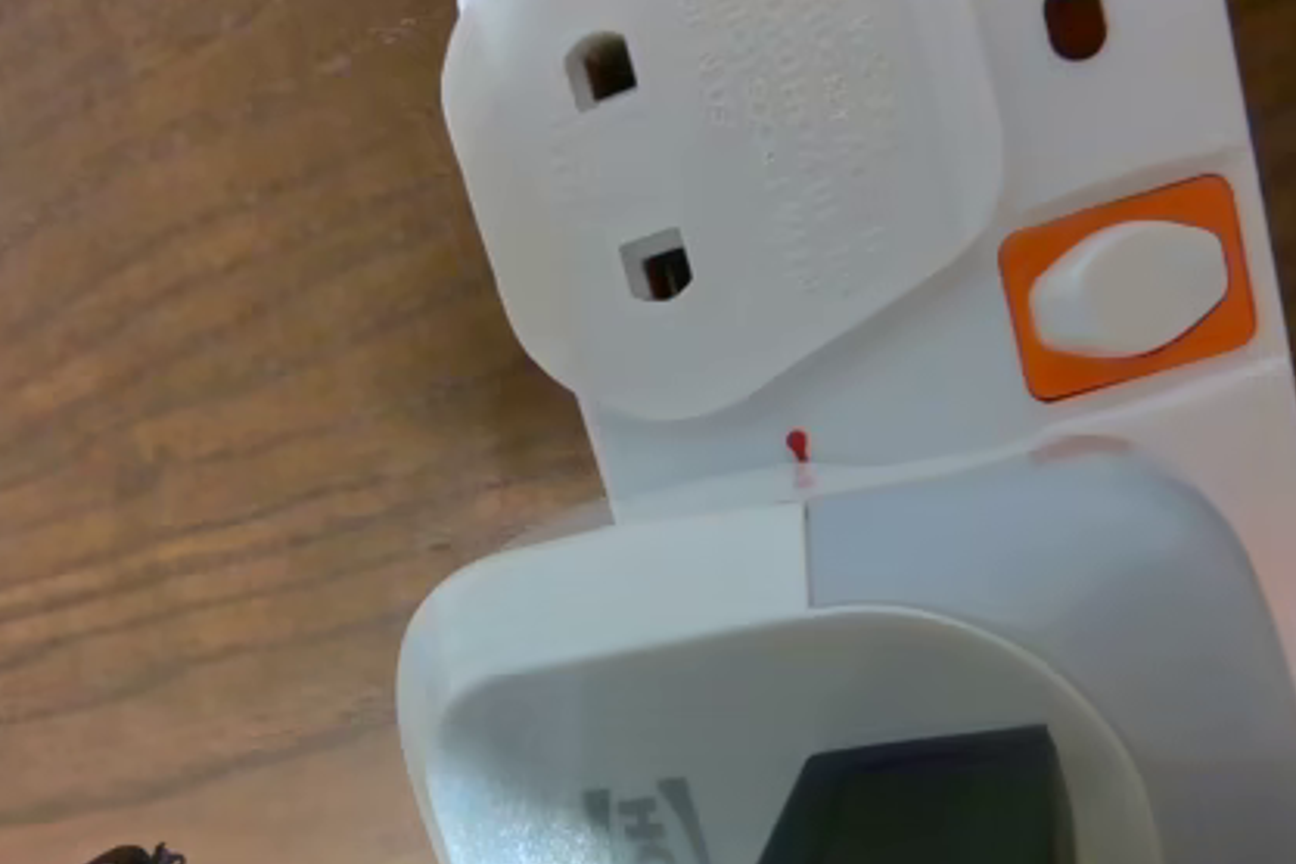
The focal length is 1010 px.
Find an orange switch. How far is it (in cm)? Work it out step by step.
Location: (1067, 371)
Edge pixels: (1015, 320), (1243, 256)
Apparent size = sqrt((1243 - 1015)**2 + (320 - 256)**2) = 237 px
Actual size ~ 2.1 cm
Depth = focal length * actual size / apparent size = 1010 * 2.1 / 237 = 8.9 cm
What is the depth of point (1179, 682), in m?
0.06
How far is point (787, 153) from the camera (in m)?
0.09
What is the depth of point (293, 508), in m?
0.15
